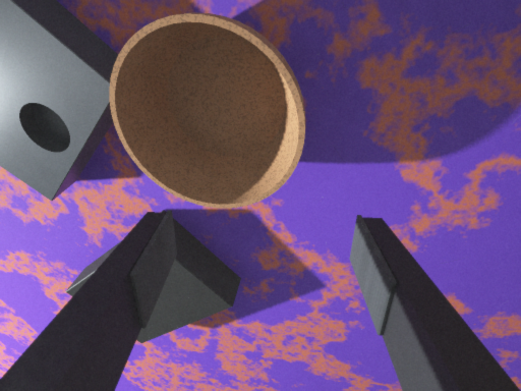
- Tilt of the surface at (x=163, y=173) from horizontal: 85 deg
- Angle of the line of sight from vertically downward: 37 deg
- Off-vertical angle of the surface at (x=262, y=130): 90 deg
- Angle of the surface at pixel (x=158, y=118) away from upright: 26 deg
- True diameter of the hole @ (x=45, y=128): 0.03m
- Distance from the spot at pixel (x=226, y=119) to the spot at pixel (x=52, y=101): 0.11m
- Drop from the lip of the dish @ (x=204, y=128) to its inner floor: 0.04m
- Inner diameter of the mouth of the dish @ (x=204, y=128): 0.10m
